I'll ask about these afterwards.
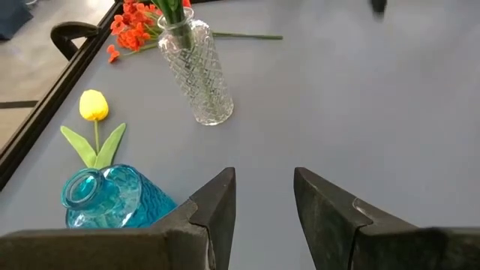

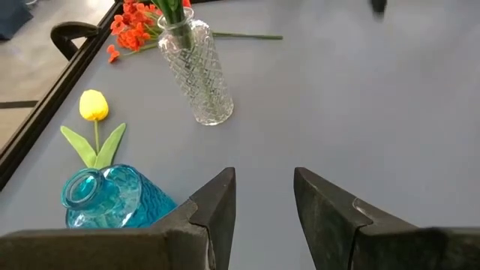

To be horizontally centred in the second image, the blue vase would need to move right.
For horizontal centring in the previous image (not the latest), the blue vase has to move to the right.
